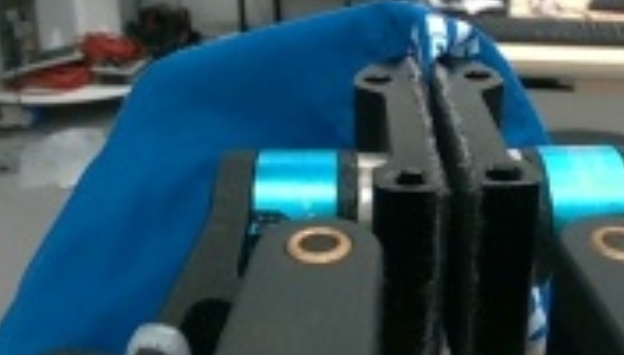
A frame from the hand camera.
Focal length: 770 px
Q: Please tell me the depth of the point at (x=310, y=342) as seen from the camera. I need it in metres. Digits only.
A: 0.06
Q: What is the true 3D distance from the point at (x=384, y=104) to the point at (x=310, y=342) in metres? Digits only.
A: 0.05
Q: I wonder if the point at (x=101, y=133) is further away from the camera than the point at (x=569, y=26). Yes or no?
A: yes
Q: What's the distance from my viewpoint to the point at (x=86, y=62) in metres? Digits only.
A: 2.93
Q: camera to the point at (x=164, y=23) distance pls
I need it in metres. Digits only.
A: 3.24
